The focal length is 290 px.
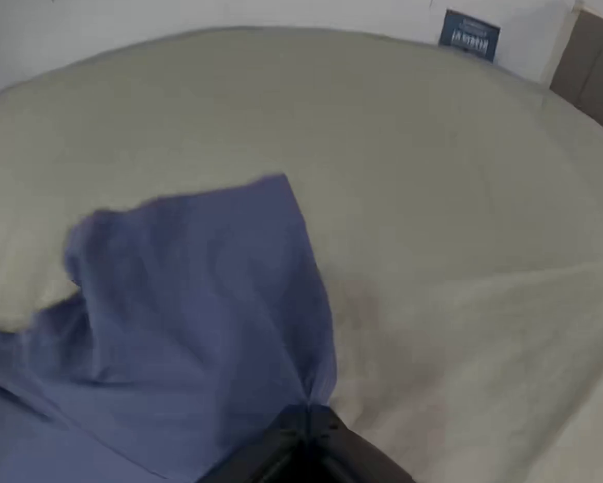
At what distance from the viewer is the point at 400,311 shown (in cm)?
14.9

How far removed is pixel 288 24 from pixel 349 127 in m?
0.65

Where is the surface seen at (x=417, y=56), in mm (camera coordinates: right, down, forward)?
(232, -394, 511)

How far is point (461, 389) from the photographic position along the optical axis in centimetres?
12.5

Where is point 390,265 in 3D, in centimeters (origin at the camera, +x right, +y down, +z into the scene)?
(5.2, 1.4, 16.7)

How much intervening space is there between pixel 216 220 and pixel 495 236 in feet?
0.63

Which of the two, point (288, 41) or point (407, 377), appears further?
point (288, 41)

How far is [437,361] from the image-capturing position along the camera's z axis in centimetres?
13.4

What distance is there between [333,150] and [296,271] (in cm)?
12.2

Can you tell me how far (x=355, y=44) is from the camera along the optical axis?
20.66 inches

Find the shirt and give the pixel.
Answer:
(149, 327)

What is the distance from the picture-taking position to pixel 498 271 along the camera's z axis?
16.5cm

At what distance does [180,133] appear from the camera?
257 mm

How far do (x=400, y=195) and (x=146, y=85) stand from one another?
0.39 meters

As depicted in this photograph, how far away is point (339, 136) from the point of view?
25.2 centimetres

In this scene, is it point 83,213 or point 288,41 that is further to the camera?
point 288,41

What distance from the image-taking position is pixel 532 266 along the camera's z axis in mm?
168
